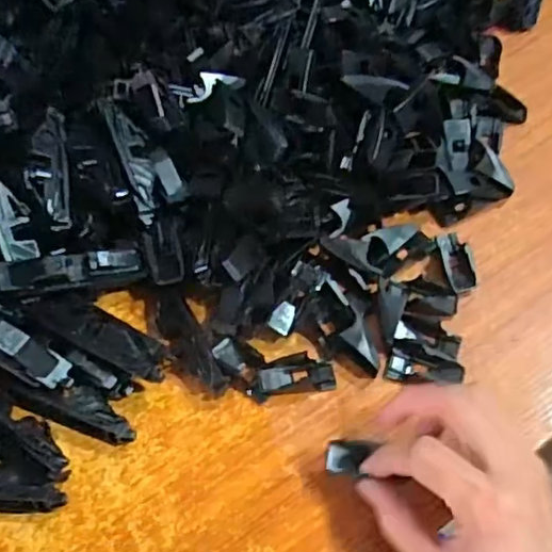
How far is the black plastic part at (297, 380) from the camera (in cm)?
34.5
